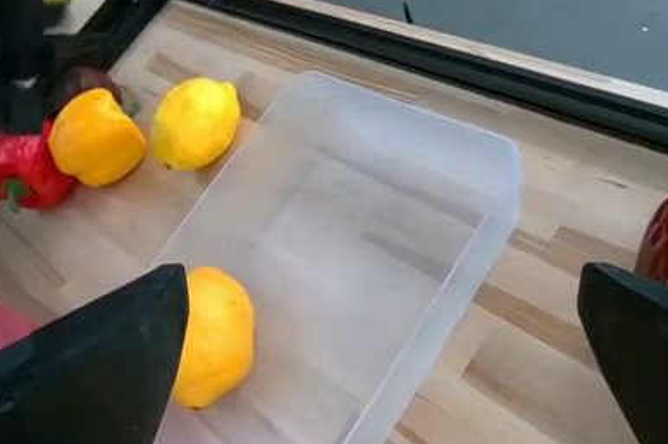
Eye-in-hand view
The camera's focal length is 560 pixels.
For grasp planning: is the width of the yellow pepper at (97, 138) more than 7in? no
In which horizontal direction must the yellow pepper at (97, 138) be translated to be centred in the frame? right
